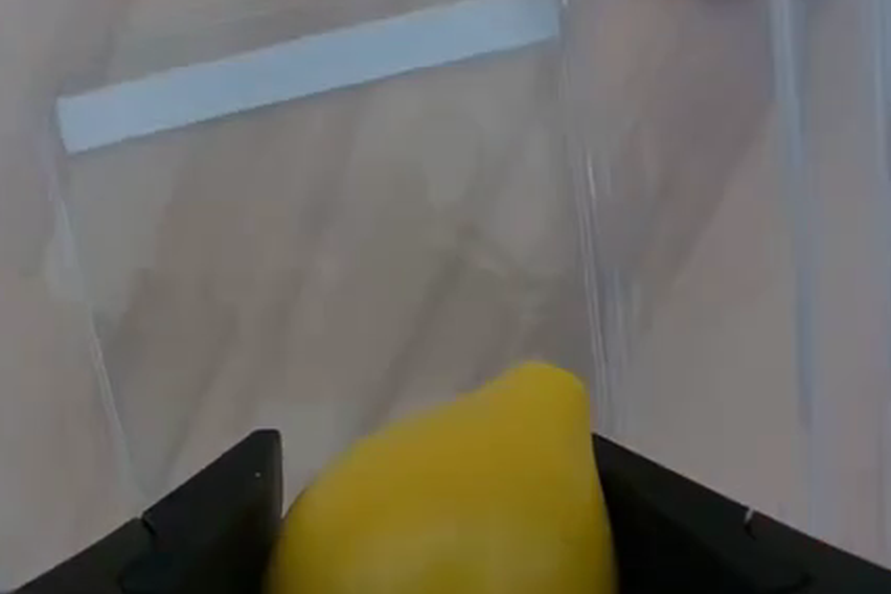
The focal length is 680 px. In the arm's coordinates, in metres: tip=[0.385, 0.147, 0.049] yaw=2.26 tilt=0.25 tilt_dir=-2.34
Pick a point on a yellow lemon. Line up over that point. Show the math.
Yellow lemon: pixel (440, 540)
Spot straight below the gripper: (422, 467)
Offset right in the picture ≈ 0.000 m
Offset up in the picture ≈ 0.003 m
Picture right, in the arm's axes = (cos(yaw), sin(yaw)) = (cos(2.26), sin(2.26)) = (-0.636, 0.772)
Picture up, in the arm's axes = (-sin(yaw), cos(yaw)) = (-0.772, -0.636)
Move = offset right * picture right + offset up * picture up = 0.000 * (-0.636, 0.772) + 0.003 * (-0.772, -0.636) = (-0.002, -0.002) m
Target = tip + move = (0.385, 0.147) + (-0.002, -0.002) = (0.383, 0.145) m
Length of the move = sqrt((-0.002)^2 + (-0.002)^2) = 0.003 m
Lined up already (within 0.02 m)? 0.003 < 0.02, so yes
